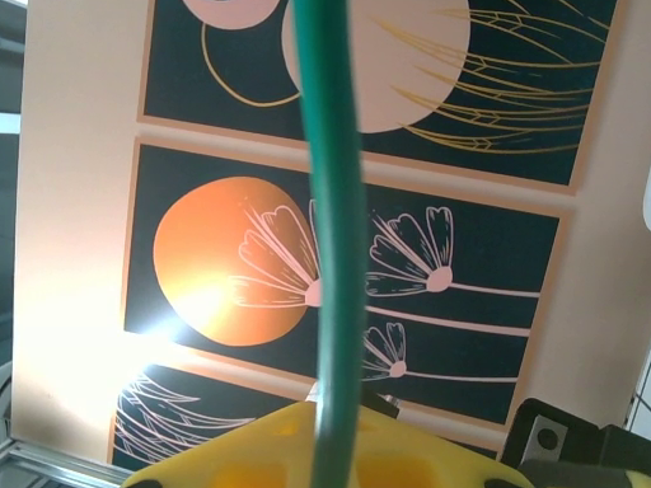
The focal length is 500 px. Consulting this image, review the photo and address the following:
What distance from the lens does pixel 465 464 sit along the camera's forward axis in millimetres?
67

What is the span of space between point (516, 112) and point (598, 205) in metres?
0.16

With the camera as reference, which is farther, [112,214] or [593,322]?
[112,214]

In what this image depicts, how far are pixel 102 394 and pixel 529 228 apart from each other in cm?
74.3

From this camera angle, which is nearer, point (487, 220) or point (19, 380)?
point (487, 220)

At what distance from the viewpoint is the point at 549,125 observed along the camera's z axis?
2.124 ft

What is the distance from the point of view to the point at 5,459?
0.89 m

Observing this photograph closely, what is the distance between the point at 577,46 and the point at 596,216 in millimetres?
215

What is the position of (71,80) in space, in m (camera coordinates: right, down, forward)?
(-0.393, -0.253, 0.759)

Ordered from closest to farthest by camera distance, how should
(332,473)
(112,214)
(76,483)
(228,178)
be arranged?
(332,473) < (228,178) < (112,214) < (76,483)

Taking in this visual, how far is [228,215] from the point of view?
2.461 ft

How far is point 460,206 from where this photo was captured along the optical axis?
68.7 cm

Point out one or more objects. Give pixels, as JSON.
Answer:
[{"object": "green cable", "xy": [329, 210]}]

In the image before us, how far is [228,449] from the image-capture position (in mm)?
71

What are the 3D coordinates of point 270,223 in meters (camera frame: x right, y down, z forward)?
(-0.082, -0.031, 0.739)

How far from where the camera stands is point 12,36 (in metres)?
2.33

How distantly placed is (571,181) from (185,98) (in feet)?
1.79

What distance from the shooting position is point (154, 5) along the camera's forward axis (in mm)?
714
